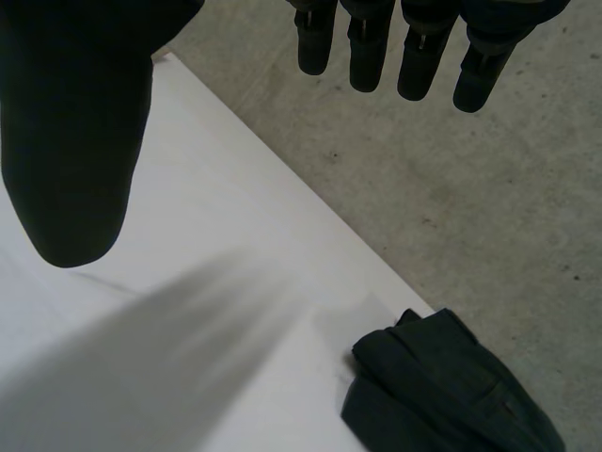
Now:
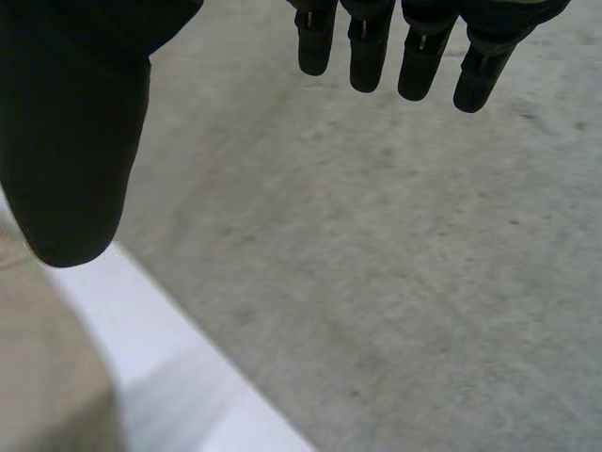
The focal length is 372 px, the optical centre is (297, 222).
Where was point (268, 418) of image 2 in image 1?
[353, 238]
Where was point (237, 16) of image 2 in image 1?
out of view
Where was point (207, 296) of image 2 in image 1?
[299, 142]
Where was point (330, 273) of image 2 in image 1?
[409, 116]
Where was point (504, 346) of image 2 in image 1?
[568, 174]
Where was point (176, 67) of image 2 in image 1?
out of view
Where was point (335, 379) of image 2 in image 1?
[409, 209]
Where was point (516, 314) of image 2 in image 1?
[584, 145]
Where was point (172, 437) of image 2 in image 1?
[290, 221]
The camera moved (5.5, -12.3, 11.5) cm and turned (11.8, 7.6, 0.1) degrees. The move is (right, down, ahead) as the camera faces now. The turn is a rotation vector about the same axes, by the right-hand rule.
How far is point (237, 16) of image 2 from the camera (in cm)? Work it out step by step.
In image 1: out of view, so can't triangulate
Estimated depth: about 58.2 cm
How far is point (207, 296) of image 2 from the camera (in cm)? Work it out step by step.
In image 1: (299, 142)
Lens distortion: small
Corrected for the turn = (299, 142) rotated by (-11.8, -7.6, -0.1) degrees = (250, 220)
Shift in y = 220 - 296 = -76 px
Pixels from centre = 220 - 222 = -2 px
Depth = (focal length * move down - pixels from centre * move ahead) / shift = (372 * (-12.3) - (-2) * 11.5) / (-76) = (-4575.6 - (-23)) / (-76) = -4552.6 / (-76) = 59.9 cm
